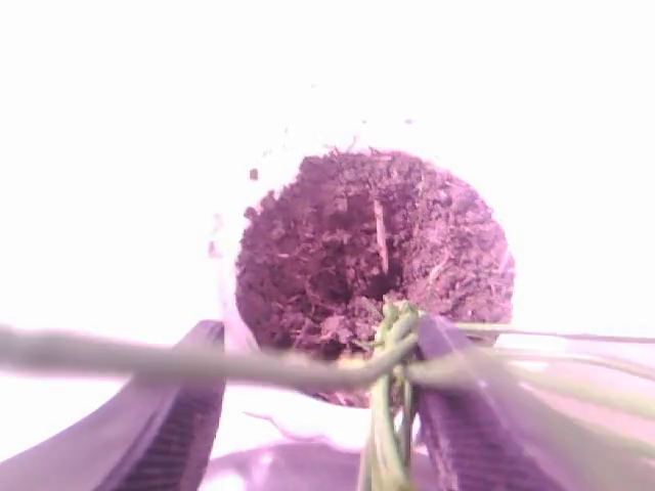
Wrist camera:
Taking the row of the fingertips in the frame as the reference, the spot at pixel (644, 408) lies below it.
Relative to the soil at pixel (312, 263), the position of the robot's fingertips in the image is lower.
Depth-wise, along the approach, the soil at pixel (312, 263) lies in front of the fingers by 6.0 cm.
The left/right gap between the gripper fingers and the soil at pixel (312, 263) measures 0.3 cm to the left.
